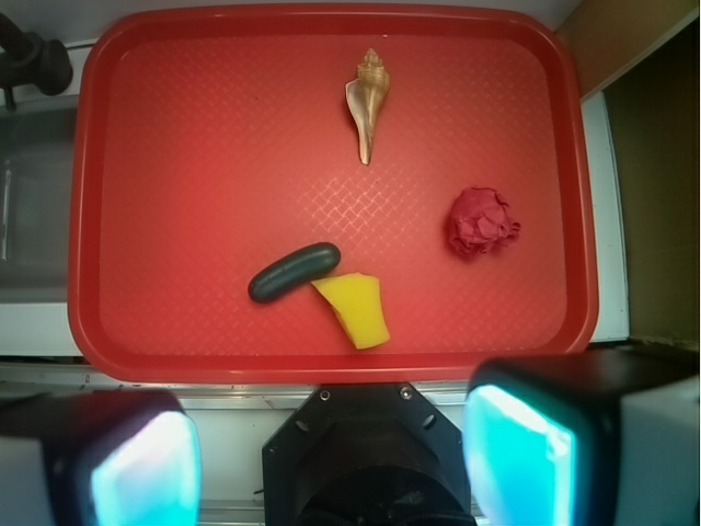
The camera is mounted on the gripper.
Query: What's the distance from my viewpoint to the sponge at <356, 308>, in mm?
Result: approximately 244 mm
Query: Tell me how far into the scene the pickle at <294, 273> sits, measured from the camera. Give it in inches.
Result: approximately 10.0 in
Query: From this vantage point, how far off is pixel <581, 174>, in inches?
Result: approximately 10.6 in
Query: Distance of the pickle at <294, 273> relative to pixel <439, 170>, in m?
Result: approximately 0.140 m
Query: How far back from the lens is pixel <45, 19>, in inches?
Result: approximately 10.2 in
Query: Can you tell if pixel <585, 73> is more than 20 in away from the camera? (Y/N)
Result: N
